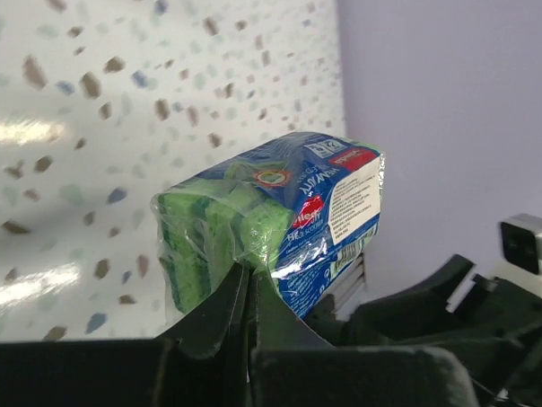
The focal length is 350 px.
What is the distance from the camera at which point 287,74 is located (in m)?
0.541

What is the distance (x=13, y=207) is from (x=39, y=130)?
0.182ft

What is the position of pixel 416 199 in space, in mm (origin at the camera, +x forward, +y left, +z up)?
(730, -305, 9)

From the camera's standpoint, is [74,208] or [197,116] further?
[197,116]

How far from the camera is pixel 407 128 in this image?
71.3 centimetres

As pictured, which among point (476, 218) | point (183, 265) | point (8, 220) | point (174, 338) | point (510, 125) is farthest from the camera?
point (476, 218)

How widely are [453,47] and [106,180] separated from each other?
657mm

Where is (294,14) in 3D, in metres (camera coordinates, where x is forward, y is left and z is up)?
(0.564, -0.038, 0.302)

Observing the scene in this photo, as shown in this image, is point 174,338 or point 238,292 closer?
point 174,338

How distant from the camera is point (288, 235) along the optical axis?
5.74 inches

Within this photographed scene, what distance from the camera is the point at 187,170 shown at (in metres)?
0.360

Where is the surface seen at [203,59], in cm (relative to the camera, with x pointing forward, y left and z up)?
(38.4, 7.4, 15.7)

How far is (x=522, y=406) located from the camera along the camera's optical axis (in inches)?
11.06

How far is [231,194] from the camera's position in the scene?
0.148 meters

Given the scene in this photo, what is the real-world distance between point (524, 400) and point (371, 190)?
242 millimetres

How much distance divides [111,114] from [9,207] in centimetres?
10.6

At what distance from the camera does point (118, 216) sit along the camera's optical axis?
0.293m

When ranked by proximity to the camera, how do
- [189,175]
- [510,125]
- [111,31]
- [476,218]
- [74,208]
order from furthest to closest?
[476,218] > [510,125] > [189,175] > [111,31] > [74,208]

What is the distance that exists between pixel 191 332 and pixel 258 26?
480mm

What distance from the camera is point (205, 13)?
387 millimetres

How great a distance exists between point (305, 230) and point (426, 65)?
0.656 meters

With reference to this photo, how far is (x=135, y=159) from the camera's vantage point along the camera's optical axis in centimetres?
30.7

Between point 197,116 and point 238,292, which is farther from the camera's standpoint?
point 197,116
